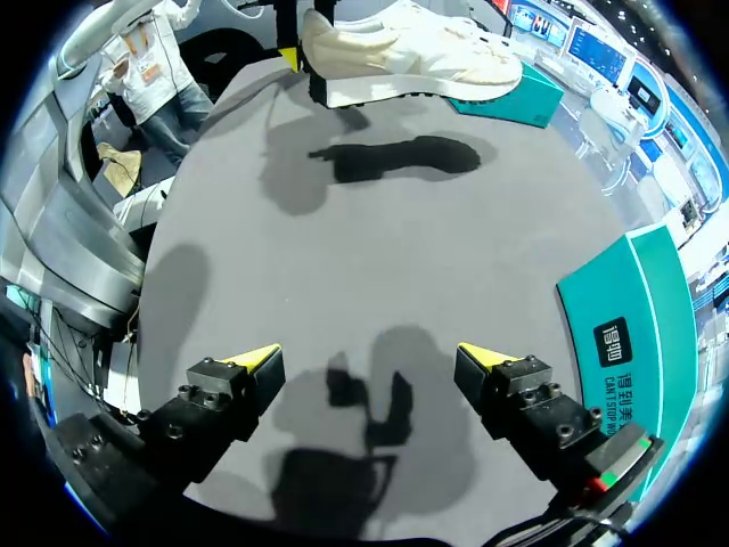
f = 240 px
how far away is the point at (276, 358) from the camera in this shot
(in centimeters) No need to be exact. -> 10
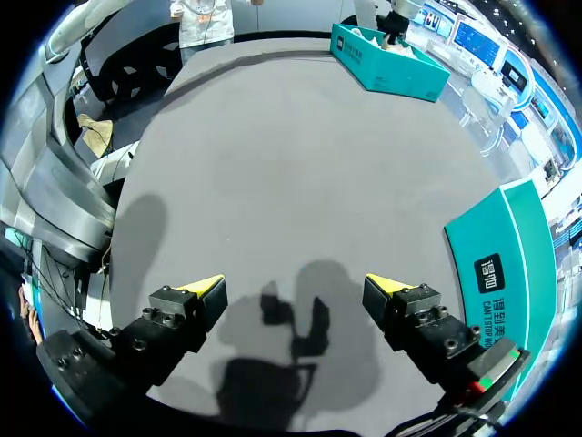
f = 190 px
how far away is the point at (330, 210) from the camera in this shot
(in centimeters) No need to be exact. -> 28
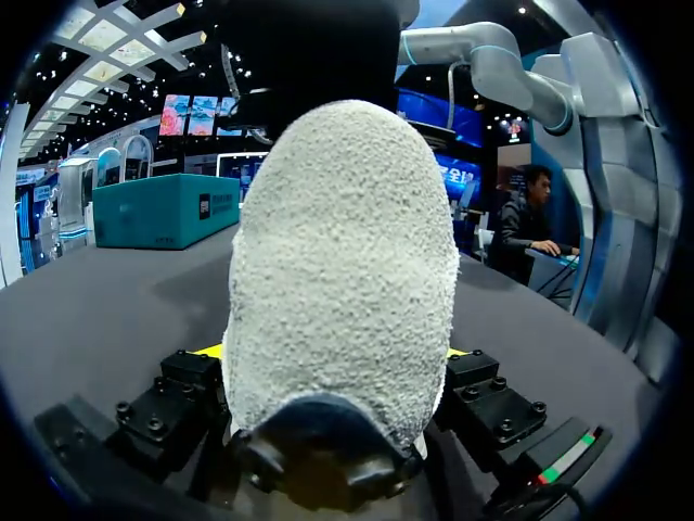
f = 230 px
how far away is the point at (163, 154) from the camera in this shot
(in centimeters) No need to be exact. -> 352
